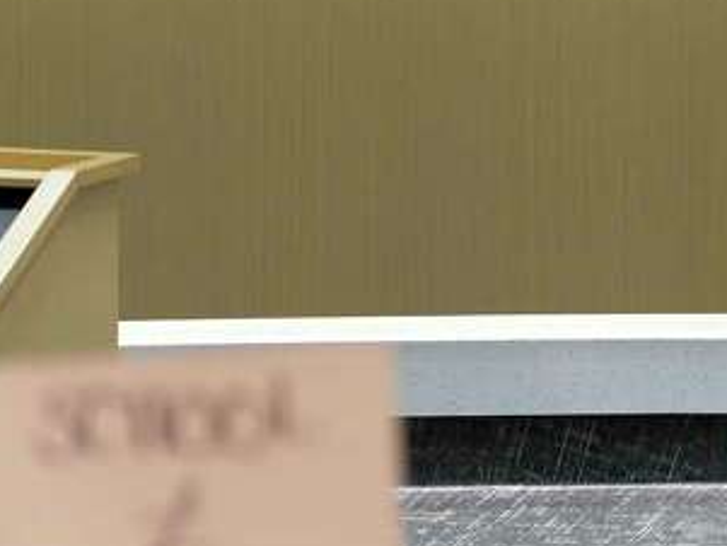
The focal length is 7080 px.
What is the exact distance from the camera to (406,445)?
14.0m

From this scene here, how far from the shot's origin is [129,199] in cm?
1419

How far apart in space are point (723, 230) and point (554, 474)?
0.67 meters

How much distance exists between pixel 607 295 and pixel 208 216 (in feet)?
2.76

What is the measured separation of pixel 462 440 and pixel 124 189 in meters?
0.85

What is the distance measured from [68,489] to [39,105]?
30.6ft

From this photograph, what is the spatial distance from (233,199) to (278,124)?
0.58ft

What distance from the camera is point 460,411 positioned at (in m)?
13.9

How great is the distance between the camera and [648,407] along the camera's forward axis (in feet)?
46.0

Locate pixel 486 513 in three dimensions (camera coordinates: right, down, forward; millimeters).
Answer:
(237, 462, 13631)

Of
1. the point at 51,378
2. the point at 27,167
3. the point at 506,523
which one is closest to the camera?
the point at 51,378

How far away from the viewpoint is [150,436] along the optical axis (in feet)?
15.9

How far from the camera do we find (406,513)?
13.6m

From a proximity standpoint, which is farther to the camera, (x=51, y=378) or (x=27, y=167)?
(x=27, y=167)

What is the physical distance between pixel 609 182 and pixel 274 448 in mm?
9505

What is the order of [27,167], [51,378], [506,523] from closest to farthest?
[51,378], [27,167], [506,523]

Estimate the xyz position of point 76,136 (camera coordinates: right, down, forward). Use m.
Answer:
(-0.57, -0.27, 14.20)

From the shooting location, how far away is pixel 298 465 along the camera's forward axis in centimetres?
492

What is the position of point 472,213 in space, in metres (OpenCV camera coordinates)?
(0.22, -0.12, 14.38)

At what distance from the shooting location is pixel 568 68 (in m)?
14.3

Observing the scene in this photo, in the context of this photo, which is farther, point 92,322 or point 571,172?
point 571,172

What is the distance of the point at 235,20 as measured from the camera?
46.6 feet

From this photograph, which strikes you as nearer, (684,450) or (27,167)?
(27,167)
